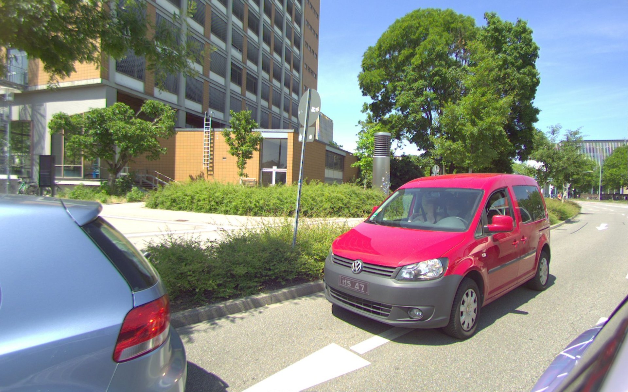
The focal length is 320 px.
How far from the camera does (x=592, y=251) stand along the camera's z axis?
8671 mm

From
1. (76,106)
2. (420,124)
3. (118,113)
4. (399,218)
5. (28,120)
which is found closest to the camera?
(399,218)

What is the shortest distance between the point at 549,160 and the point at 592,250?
1150cm

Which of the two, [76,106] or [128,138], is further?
[76,106]

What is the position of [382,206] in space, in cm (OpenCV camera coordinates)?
(109, 21, 490)

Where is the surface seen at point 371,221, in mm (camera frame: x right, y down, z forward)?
(863, 392, 4548)

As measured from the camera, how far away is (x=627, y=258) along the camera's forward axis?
308 inches

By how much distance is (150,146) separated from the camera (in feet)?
66.5

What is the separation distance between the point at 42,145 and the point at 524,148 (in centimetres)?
4152

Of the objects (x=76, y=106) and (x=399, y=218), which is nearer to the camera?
(x=399, y=218)

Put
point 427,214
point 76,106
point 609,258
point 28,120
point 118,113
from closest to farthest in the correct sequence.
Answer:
1. point 427,214
2. point 609,258
3. point 118,113
4. point 76,106
5. point 28,120

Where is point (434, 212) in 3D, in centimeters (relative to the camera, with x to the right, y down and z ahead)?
(200, 31, 521)

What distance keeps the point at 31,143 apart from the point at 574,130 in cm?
4321

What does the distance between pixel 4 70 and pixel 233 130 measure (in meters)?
13.4

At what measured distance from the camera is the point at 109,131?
18951mm

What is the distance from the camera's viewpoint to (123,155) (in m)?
21.9

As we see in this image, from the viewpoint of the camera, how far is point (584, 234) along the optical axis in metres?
12.5

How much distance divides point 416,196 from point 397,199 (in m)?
0.86

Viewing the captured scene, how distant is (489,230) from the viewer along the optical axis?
373 cm

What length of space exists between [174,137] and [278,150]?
7.95 meters

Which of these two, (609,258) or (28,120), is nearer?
(609,258)

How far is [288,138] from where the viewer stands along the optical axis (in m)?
22.4

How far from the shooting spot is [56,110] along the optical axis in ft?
77.3
